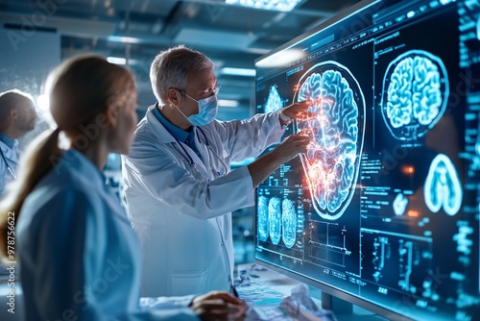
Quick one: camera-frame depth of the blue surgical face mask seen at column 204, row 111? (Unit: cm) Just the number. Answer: 209.6
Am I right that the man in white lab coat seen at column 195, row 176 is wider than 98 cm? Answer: no
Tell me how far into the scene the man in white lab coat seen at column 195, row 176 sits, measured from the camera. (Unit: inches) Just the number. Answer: 81.1
